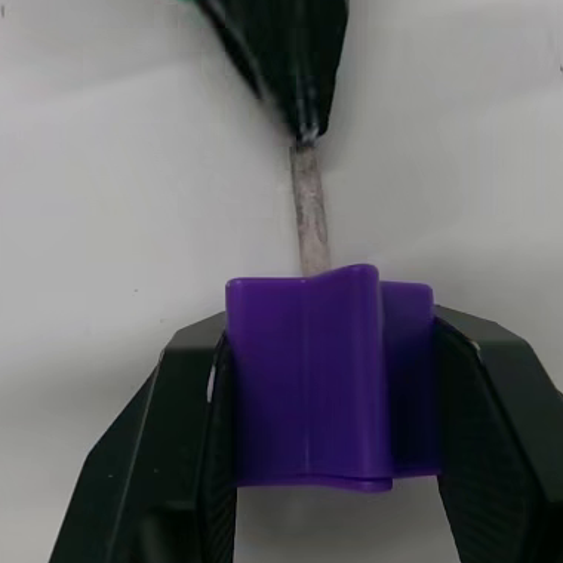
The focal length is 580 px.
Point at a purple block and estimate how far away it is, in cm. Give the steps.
Position in the image: (329, 347)
Opposite edges: (327, 273), (337, 486)
Apparent span = sqrt((337 - 327)^2 + (486 - 273)^2) = 213 px
Real span: about 2.9 cm
Distance = focal length * real span / apparent span = 580 * 2.9 / 213 = 7.9 cm
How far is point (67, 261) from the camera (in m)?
0.105
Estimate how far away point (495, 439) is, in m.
0.065
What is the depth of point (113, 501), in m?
0.060
